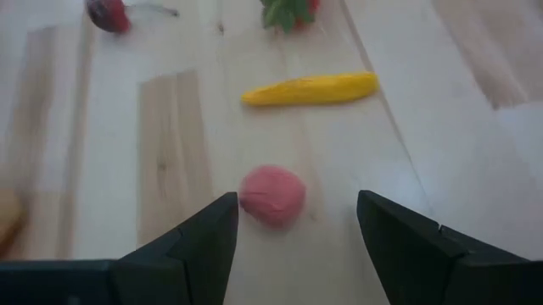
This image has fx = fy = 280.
What would you say the width of the yellow pepper is?

Around 0.013 meters, I'd say.

How long is the yellow pepper in reality?

That's around 0.068 meters.

How far is the yellow pepper from me, looking through this camera?

It's about 0.135 meters away.

